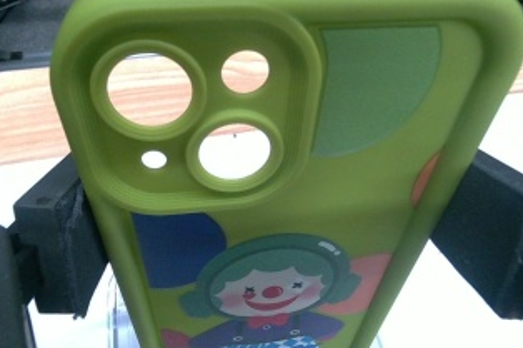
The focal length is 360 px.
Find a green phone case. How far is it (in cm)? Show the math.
Pixel: (295, 155)
Edge pixels: (74, 154), (475, 154)
Size in pixels = 475 − 74 = 401 px
True size ≈ 7.5 cm
Distance from the camera = focal length × true size / size in pixels = 360 × 7.5 / 401 = 6.7 cm
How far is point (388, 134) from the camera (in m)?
0.066
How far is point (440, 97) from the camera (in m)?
0.062
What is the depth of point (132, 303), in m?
0.089
